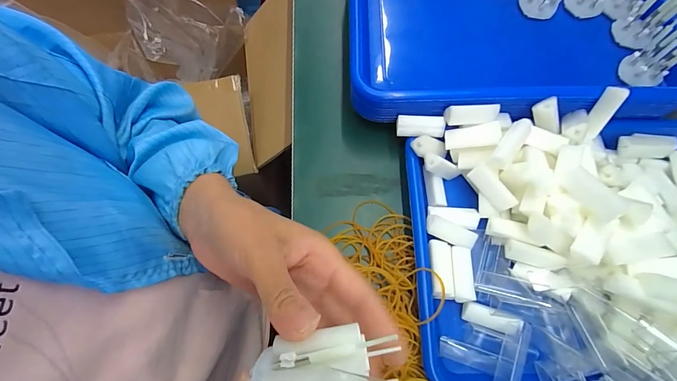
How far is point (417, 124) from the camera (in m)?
0.318
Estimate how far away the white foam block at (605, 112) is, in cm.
30.8
